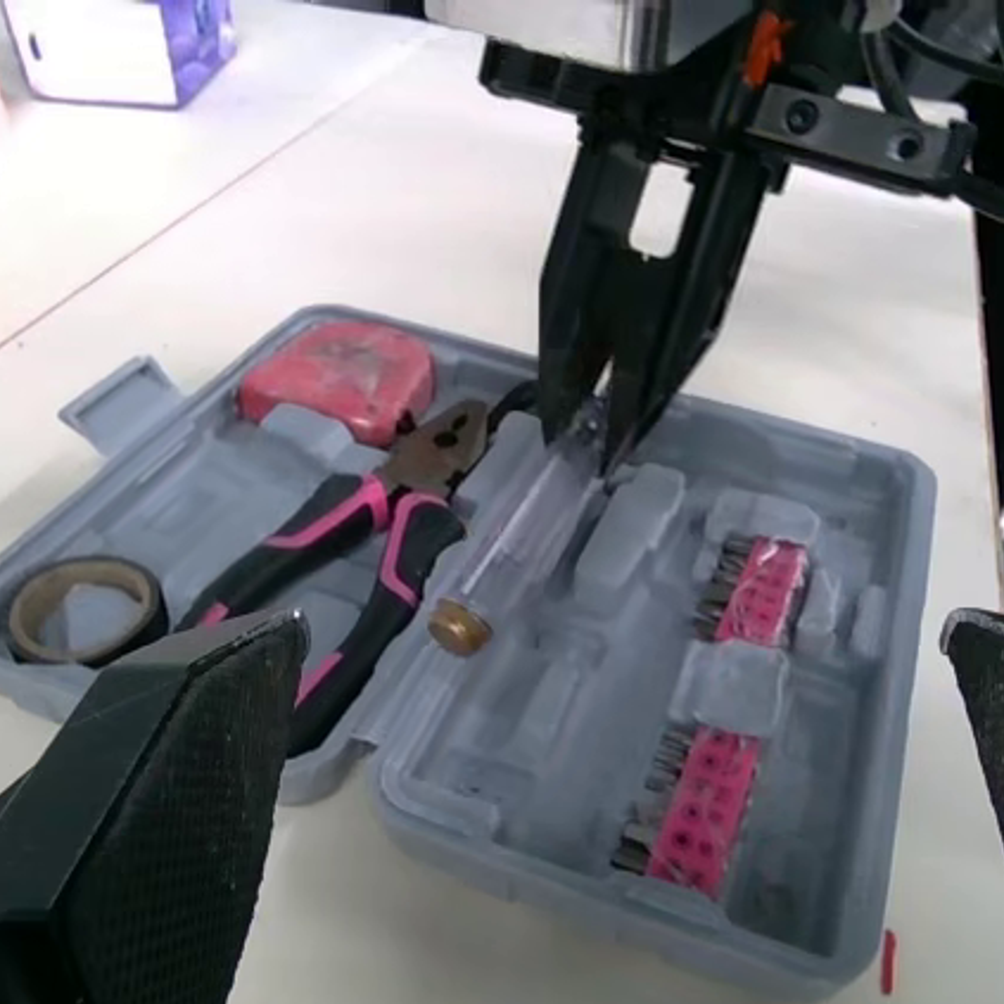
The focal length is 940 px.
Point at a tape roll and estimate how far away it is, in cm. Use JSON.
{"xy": [46, 592], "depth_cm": 26.2}
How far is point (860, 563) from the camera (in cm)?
29.1
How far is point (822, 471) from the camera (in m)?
0.321
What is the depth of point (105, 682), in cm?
7.5
